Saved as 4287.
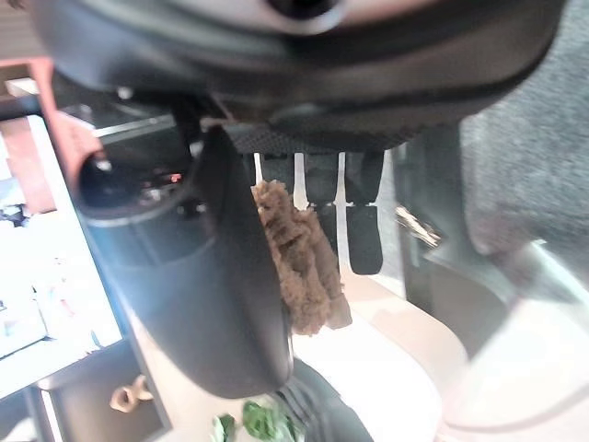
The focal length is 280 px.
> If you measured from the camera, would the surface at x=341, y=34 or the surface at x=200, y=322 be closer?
surface at x=341, y=34
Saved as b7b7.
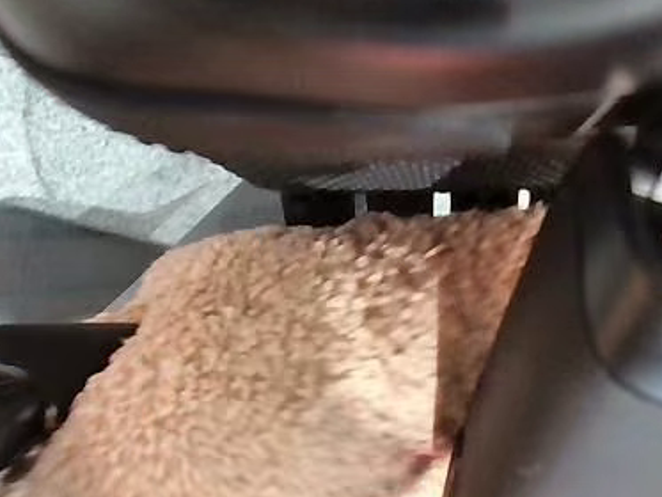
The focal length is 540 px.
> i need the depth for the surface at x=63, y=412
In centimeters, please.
12.5
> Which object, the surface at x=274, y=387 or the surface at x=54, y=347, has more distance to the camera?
surface at x=54, y=347
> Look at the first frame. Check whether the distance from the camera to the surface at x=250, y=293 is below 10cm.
yes
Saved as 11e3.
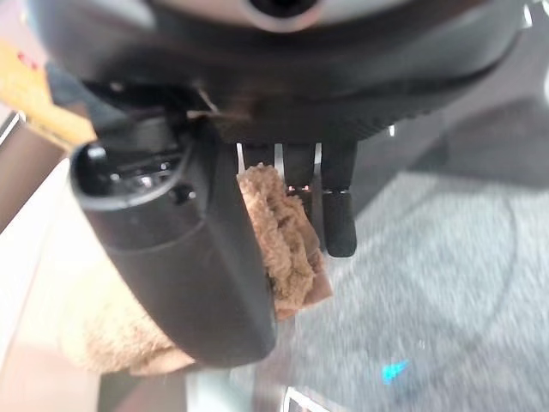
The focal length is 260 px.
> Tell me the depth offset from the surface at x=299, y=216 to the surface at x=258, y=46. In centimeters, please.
-6.7
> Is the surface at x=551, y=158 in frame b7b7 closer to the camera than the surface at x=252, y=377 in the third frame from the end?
yes
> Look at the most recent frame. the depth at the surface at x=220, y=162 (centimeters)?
6.7
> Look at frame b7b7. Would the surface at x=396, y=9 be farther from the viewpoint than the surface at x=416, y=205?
no
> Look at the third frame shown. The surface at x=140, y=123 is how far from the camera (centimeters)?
5.6
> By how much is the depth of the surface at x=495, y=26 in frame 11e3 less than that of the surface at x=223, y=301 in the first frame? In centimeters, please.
2.6
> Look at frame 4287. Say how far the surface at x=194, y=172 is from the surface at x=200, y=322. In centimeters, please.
3.8
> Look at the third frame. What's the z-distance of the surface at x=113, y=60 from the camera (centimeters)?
4.7
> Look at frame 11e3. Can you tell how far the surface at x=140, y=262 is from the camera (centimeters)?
6.4
